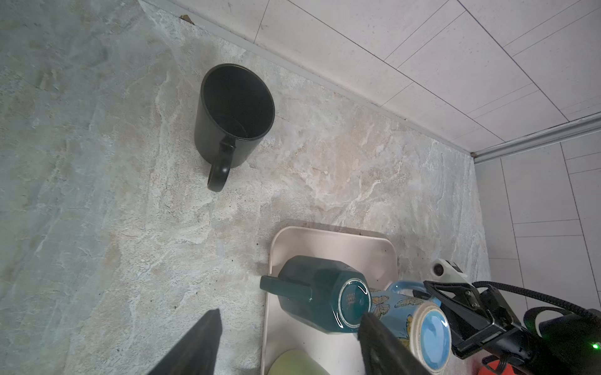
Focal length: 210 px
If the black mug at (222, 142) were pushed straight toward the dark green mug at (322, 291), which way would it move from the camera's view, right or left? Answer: Right
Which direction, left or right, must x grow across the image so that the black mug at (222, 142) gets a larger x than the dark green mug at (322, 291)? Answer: Left
